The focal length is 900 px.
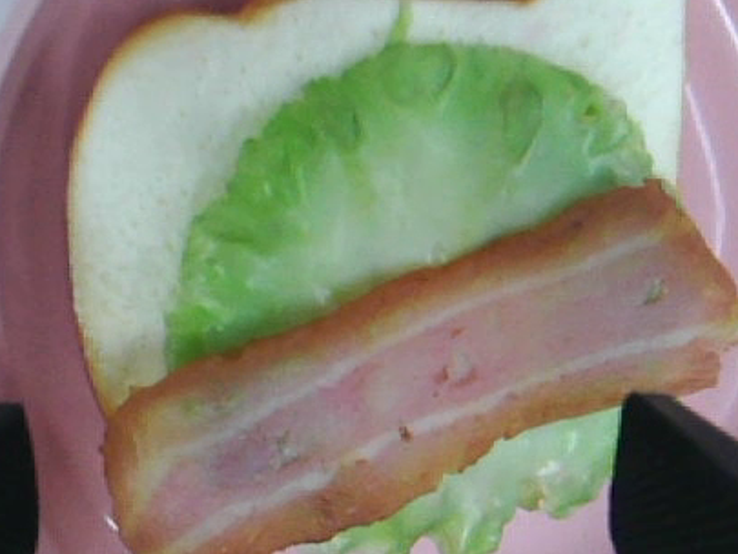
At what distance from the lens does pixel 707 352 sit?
200mm

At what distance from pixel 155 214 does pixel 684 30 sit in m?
0.12

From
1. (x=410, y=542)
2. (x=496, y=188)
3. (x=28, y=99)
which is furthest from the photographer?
(x=410, y=542)

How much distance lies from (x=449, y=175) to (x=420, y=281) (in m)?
0.02

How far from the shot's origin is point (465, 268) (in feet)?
0.60

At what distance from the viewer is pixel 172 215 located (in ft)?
0.56

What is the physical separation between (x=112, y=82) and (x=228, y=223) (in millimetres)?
34

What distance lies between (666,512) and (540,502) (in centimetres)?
10.2

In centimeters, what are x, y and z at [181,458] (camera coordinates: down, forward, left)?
(3.5, 17.3, 3.6)

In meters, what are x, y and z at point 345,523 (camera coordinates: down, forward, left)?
(0.049, 0.181, 0.005)

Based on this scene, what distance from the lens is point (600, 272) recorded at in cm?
19.1

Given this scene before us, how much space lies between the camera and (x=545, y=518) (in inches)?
9.21

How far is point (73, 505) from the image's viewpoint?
188mm

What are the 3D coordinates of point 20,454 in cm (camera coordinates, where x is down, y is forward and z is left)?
(2.2, 11.3, 4.4)

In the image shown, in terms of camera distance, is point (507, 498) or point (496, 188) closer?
point (496, 188)

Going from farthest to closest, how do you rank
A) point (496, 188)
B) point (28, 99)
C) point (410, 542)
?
1. point (410, 542)
2. point (496, 188)
3. point (28, 99)

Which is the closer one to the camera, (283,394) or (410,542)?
(283,394)

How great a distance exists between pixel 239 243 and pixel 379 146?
33 mm

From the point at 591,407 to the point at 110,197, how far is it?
0.11m

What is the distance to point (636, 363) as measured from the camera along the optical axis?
0.20 meters

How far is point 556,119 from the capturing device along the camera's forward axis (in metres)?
0.18

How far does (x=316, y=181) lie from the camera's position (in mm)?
172

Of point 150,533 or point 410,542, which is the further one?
point 410,542
